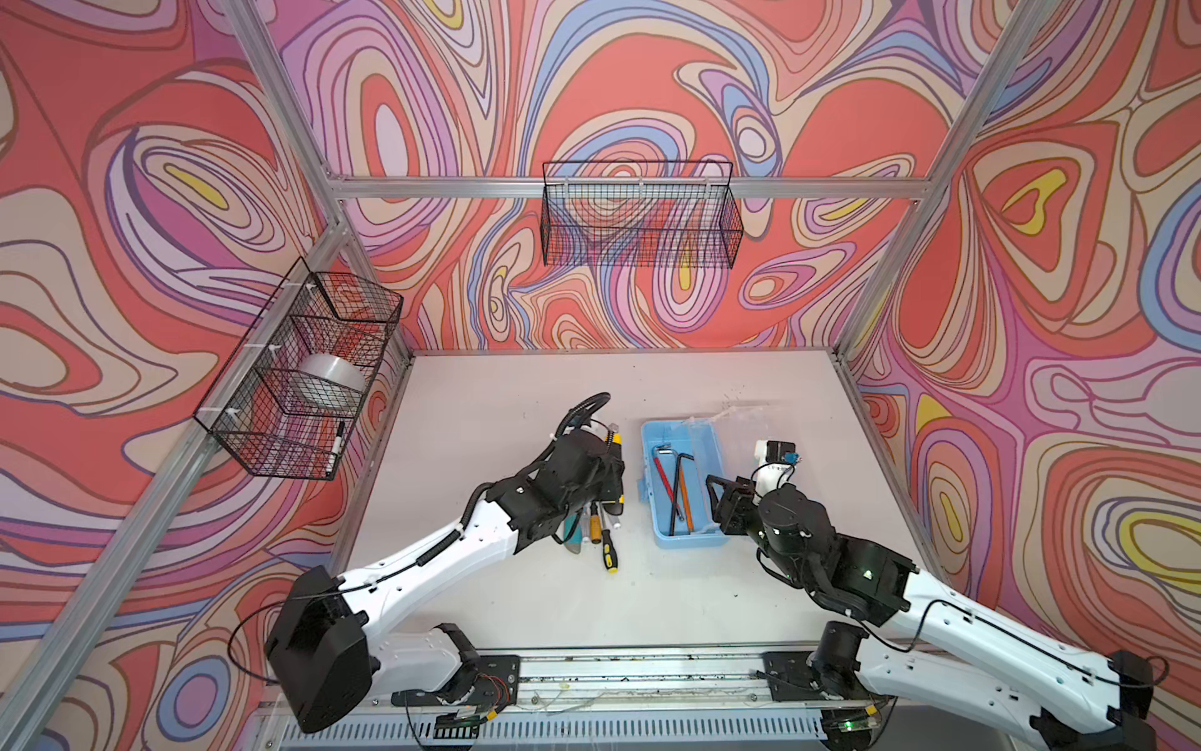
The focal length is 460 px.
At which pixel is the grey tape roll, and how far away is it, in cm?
(332, 383), 70.9 cm
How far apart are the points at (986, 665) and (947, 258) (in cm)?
73.1
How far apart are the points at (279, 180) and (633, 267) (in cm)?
70.7
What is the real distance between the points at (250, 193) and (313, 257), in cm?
15.1
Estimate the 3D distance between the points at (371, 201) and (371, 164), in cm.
7.4
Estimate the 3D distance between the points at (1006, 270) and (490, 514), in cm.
90.6
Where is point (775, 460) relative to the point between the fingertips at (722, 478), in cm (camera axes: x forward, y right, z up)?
-11.8, 4.2, 4.6
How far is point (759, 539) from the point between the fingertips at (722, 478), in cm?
14.1
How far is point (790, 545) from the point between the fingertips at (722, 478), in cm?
21.3
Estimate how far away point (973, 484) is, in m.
0.828
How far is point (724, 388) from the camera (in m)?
1.156
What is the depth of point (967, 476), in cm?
84.0
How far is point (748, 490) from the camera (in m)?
0.645
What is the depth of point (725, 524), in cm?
64.0
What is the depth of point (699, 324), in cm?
122.6
